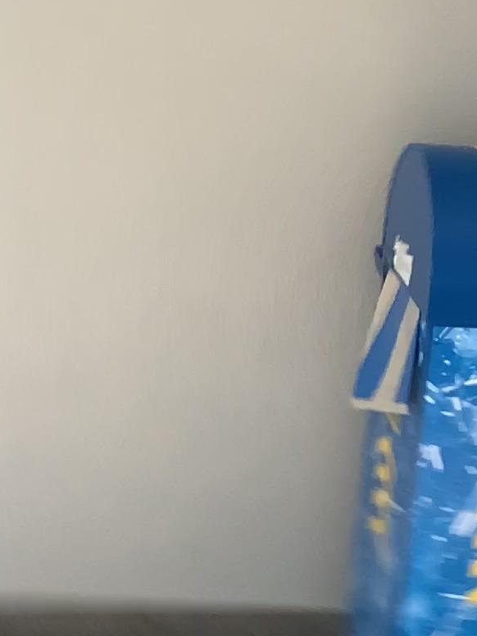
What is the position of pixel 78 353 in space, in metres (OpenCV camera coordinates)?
(-0.30, 0.07, 2.47)

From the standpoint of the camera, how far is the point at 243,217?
7.90 feet

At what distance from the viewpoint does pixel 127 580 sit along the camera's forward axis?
2622mm

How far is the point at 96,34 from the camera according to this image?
2.29 m

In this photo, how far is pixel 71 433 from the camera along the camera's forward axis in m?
2.52

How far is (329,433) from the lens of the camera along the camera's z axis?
2.55 meters

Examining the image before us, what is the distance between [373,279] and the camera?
7.99 ft

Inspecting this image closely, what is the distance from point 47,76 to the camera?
2.31m

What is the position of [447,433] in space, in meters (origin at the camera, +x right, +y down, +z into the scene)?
(0.32, 0.17, 1.99)

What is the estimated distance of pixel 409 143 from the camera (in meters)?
2.34

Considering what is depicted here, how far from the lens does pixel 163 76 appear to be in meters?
2.32
